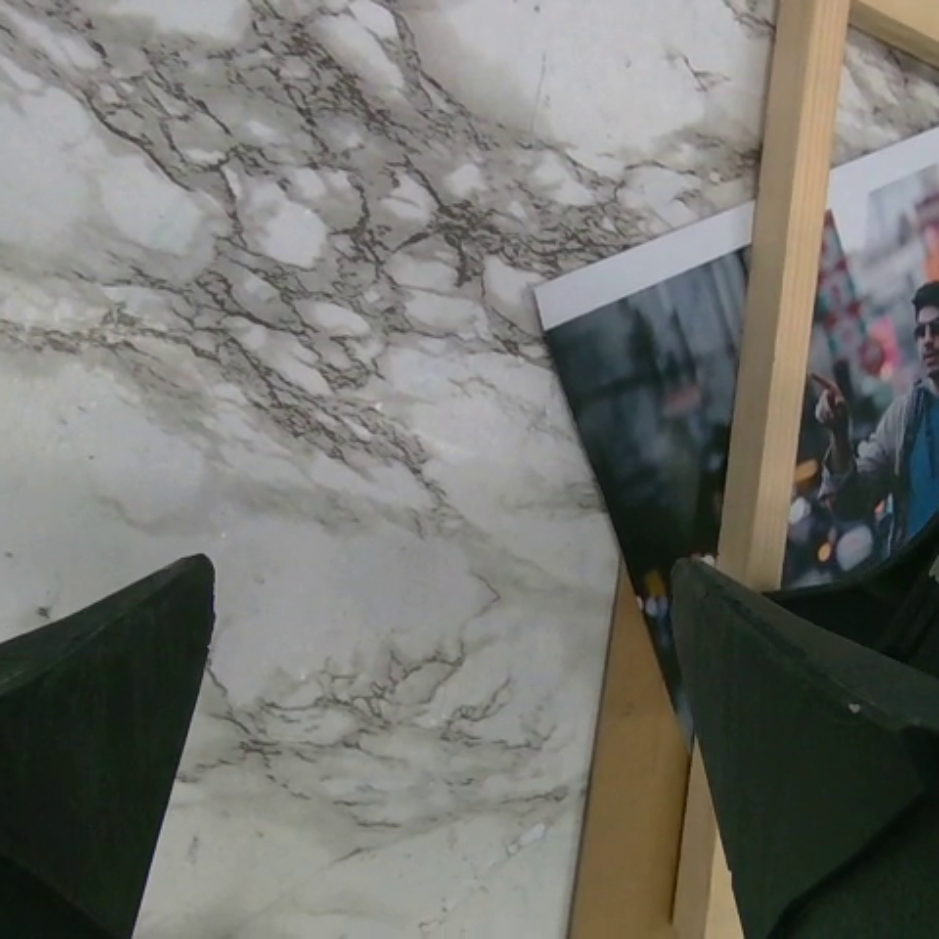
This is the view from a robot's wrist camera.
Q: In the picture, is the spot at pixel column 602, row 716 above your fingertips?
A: no
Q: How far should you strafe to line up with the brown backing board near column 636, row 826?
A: 3.1 in to the right
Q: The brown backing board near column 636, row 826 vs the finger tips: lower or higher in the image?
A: lower
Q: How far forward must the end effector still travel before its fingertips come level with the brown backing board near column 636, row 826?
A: 0.7 in
